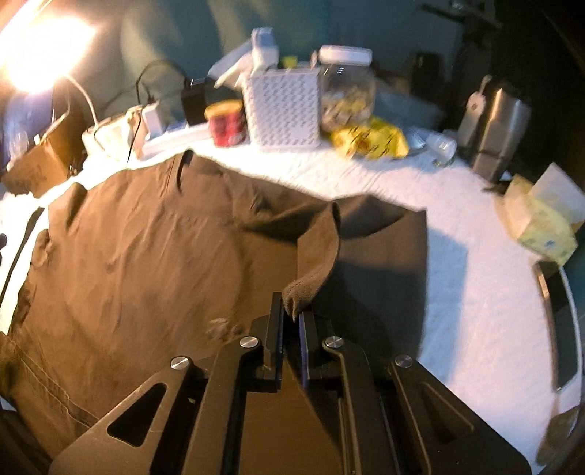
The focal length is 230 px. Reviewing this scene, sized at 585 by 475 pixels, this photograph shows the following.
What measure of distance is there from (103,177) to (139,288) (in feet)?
0.907

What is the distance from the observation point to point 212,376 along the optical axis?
0.058 metres

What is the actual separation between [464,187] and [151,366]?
14.80 inches

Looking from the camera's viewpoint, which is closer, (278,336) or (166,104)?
(278,336)

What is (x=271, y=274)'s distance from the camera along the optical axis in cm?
15.8

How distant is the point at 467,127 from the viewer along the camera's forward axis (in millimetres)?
222

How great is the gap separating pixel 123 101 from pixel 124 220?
0.307 m

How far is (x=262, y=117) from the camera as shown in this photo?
0.242 m

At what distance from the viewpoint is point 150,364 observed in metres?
0.113

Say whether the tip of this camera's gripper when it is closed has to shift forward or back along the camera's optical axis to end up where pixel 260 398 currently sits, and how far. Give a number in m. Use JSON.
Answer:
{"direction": "back", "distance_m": 0.026}

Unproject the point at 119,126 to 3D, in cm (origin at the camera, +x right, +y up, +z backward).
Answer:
(-28.0, 18.3, -25.5)

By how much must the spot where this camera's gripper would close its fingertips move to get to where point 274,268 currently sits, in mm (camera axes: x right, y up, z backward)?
(-13, 15, -32)

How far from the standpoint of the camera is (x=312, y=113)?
0.238 metres

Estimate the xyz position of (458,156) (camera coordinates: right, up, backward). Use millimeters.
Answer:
(268, 131, -270)

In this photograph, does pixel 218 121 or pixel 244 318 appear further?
pixel 218 121

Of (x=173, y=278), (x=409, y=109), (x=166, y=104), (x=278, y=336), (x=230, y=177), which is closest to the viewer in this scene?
(x=278, y=336)

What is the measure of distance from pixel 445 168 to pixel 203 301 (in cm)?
33.2

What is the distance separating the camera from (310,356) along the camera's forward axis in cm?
7.0

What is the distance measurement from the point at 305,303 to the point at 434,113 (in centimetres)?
50.1

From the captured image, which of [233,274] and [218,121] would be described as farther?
[218,121]

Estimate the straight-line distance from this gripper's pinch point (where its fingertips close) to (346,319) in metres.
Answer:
0.037

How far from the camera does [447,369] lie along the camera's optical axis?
107mm

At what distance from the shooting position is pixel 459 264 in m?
0.159

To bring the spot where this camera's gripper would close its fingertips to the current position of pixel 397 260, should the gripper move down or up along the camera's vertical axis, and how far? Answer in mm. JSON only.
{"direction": "up", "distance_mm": 22}

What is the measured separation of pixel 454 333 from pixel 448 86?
18.18 inches

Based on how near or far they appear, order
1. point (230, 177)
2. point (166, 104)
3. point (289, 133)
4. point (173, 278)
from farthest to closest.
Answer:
point (166, 104) → point (289, 133) → point (230, 177) → point (173, 278)

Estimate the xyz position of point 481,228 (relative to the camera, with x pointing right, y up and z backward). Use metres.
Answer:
(0.212, 0.011, -0.183)
